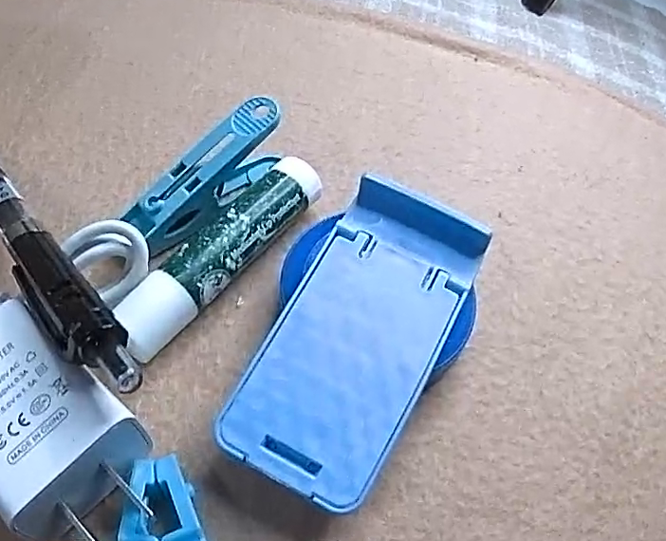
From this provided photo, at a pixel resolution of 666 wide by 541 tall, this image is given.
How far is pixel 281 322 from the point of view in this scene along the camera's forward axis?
13.2cm

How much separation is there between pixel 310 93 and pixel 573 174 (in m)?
0.097

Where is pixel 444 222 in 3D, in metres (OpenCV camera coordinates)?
(0.028, -0.013, 0.146)

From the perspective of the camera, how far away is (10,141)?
0.186m

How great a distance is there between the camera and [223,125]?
159 millimetres

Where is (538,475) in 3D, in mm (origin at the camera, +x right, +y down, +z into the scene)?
(54, 48, 137)

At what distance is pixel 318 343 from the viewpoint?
0.130 metres

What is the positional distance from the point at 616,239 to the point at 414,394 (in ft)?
0.354

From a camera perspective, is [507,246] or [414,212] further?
[507,246]

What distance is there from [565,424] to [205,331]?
0.099 meters

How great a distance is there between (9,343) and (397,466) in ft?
0.313

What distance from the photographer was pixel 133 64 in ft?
0.699

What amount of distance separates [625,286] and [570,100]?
91 millimetres

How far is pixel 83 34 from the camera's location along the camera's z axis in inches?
8.91

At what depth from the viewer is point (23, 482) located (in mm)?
98

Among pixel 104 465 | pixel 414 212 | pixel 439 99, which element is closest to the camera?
pixel 104 465

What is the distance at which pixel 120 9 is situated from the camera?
0.786ft

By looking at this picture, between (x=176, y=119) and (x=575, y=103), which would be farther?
(x=575, y=103)

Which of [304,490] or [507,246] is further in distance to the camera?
[507,246]

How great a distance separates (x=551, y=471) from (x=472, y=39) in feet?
0.607

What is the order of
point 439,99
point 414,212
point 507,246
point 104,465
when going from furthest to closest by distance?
1. point 439,99
2. point 507,246
3. point 414,212
4. point 104,465

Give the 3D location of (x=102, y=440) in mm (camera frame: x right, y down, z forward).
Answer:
(-45, 33, 106)

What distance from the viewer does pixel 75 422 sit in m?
0.106
